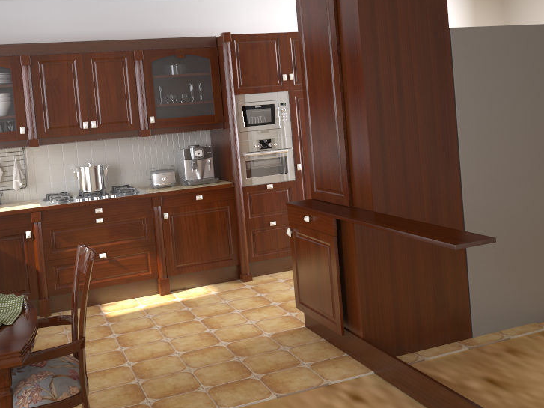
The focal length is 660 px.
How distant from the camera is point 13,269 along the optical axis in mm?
4887

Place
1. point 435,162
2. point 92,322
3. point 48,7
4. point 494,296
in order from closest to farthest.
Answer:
point 435,162 → point 494,296 → point 92,322 → point 48,7

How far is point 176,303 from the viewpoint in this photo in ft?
16.5

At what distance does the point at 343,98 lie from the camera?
3659 mm

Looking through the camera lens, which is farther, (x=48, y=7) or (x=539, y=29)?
(x=48, y=7)

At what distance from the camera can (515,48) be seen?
379cm

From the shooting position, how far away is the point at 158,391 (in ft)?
11.4

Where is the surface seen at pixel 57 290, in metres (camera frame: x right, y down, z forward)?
(-1.60, 0.64, 5.02)

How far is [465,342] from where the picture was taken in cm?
379

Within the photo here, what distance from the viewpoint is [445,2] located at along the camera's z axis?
3.58 metres

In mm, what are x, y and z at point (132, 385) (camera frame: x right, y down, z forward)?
(-733, 945, 3573)

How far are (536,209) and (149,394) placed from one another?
95.2 inches

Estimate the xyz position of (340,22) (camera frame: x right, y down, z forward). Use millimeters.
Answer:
(377, -1004, 3583)

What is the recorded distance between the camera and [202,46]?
537 centimetres

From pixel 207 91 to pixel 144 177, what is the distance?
0.97m

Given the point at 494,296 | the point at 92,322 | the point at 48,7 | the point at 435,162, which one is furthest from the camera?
the point at 48,7

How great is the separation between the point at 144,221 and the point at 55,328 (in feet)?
3.37

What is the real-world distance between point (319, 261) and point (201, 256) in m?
1.82

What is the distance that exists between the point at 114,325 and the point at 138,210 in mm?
950

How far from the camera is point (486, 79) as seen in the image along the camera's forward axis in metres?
3.73

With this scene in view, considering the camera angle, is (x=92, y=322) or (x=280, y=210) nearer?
(x=92, y=322)

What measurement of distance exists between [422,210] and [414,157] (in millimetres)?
295

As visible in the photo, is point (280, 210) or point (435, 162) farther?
point (280, 210)
